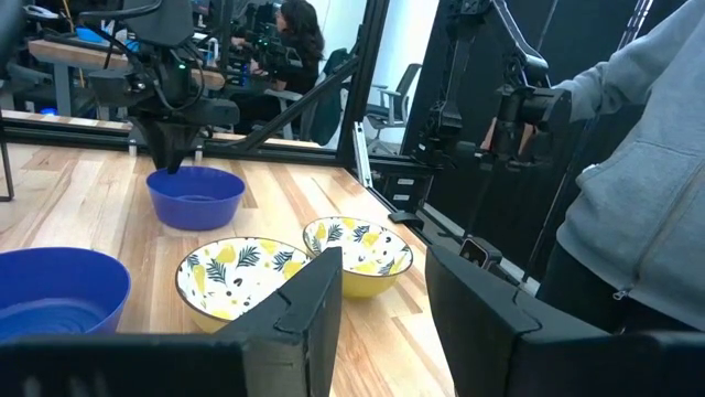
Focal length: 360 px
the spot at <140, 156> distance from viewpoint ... 0.63 m
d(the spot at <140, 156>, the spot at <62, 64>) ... 1.57 m
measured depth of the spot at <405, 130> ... 3.43 m
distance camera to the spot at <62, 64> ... 1.68 m
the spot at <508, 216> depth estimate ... 2.48 m
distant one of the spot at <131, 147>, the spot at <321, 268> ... the spot at <131, 147>
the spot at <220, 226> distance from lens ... 0.47 m
